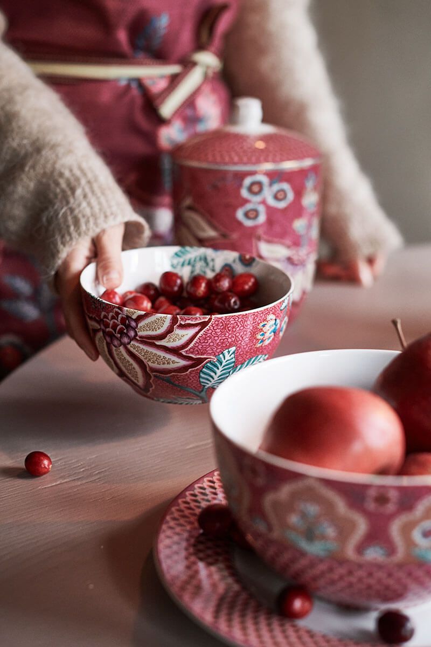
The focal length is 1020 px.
1. I'm curious how long the jar lid is. Use centimeters. Return JSON.
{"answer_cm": 11.7}
2. Find which of the dark pink floral bowl near (183, 337) and the red apple near (338, 430) lies farther from the camera. Return JSON.
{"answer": "dark pink floral bowl"}
3. What would a ruler say the red apple near (338, 430) is, lengthwise in centimeters? Return JSON.
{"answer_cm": 6.7}
4. Tell me how wide the dark pink floral bowl near (183, 337) is. Use centimeters. Return JSON.
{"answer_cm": 13.2}
